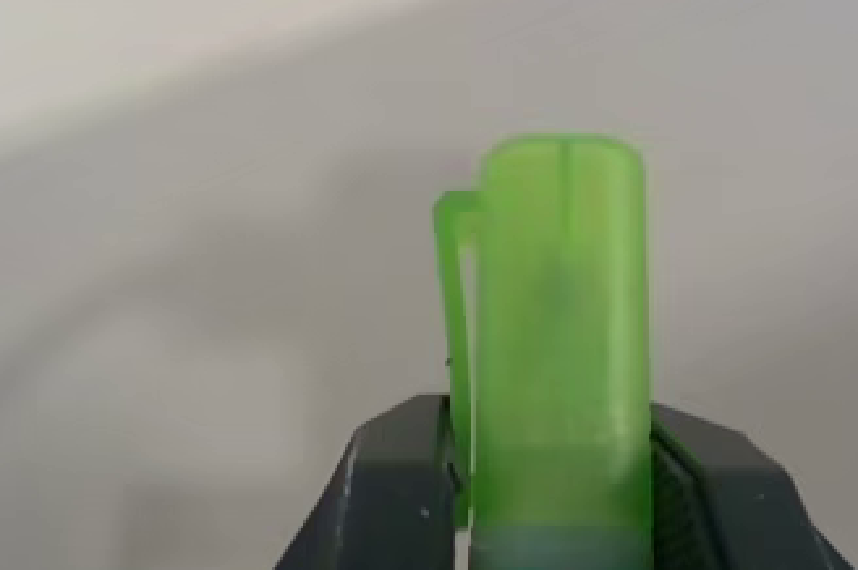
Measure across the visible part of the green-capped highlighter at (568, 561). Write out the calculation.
Real span ≈ 1.5 cm
Endpoints: (472, 564), (650, 559)
Span in pixels = √((650 − 472)² + (564 − 559)²) = 178 px
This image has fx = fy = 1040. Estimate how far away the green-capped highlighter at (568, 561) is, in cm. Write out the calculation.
Depth = focal length × real span / span in pixels = 1040 × 1.5 / 178 = 8.8 cm
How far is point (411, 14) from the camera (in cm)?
25.1
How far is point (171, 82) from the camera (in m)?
0.246
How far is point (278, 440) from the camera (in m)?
0.190
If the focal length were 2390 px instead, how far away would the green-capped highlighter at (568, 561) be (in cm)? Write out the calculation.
Depth = focal length × real span / span in pixels = 2390 × 1.5 / 178 = 20.1 cm
